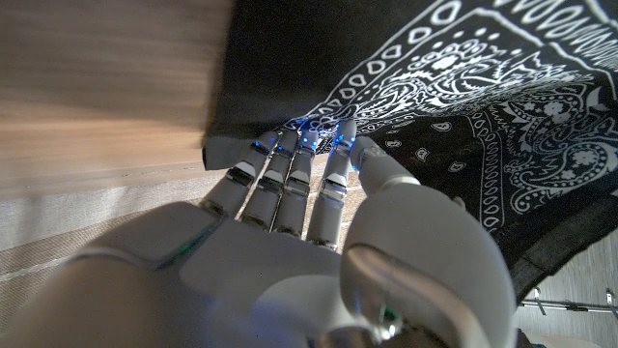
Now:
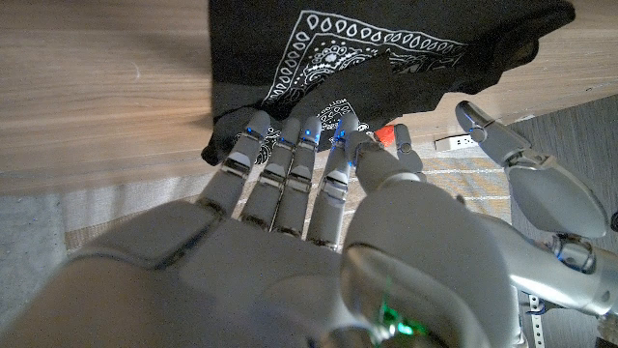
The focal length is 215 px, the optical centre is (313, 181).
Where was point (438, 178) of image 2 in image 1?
hidden
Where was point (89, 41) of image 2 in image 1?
out of view
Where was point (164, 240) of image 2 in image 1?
on the gripper
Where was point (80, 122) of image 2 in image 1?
out of view
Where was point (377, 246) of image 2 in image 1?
on the gripper
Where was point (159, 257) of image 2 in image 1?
on the gripper
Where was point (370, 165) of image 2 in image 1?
on the gripper
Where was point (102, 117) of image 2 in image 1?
out of view
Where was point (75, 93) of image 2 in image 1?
out of view
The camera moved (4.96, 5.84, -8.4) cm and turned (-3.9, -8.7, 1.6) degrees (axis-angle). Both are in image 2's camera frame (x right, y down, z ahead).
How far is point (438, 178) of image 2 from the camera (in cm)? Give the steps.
Match in image 1: hidden, so can't triangulate
Depth by eye ≈ 90.3 cm
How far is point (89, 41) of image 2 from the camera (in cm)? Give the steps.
Match in image 1: out of view, so can't triangulate
Depth by eye ≈ 11.6 cm
